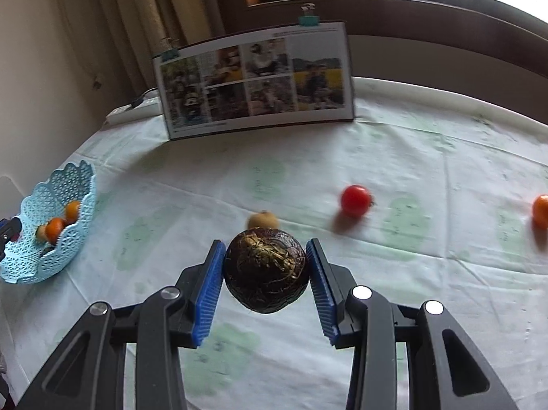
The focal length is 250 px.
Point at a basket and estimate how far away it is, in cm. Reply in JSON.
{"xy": [54, 194], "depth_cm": 29.7}
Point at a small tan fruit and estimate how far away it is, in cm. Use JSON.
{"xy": [264, 219], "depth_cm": 20.2}
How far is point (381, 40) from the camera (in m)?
0.525
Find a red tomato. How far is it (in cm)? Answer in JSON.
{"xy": [356, 199], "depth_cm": 20.0}
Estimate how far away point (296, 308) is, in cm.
16.1
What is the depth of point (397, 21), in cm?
47.4
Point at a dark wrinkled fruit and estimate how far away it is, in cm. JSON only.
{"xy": [264, 263], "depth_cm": 9.9}
